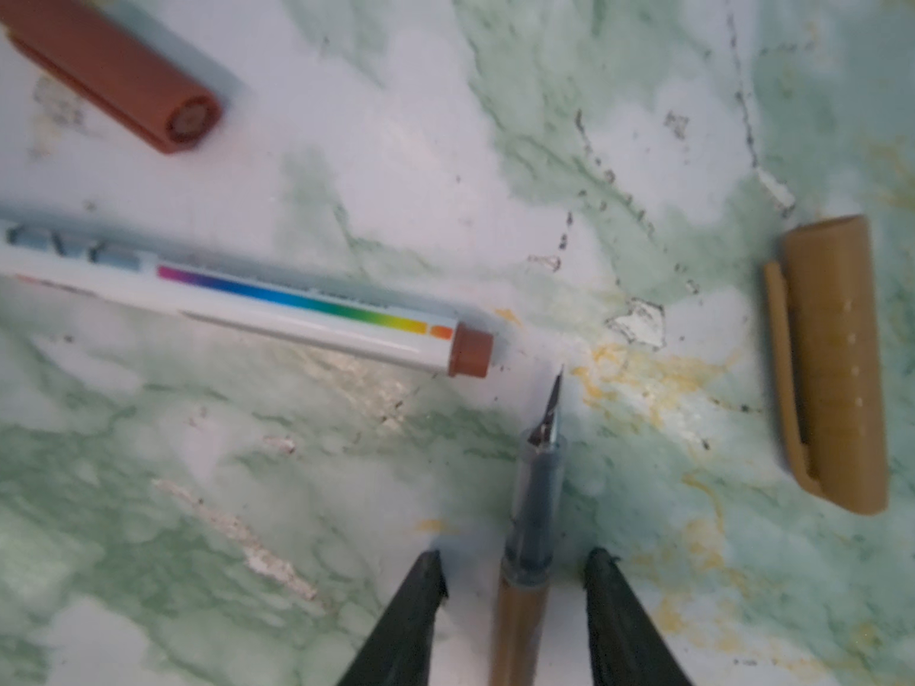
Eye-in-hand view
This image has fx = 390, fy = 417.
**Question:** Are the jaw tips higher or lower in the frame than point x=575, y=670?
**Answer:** Higher

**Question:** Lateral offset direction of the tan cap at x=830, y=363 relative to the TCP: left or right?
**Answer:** Right

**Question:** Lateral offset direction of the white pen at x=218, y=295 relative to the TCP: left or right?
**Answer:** Left

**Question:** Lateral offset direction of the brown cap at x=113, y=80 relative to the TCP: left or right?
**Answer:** Left

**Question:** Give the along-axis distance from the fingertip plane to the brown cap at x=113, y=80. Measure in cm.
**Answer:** 1.7 cm

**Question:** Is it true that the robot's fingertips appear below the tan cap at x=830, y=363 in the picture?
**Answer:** Yes

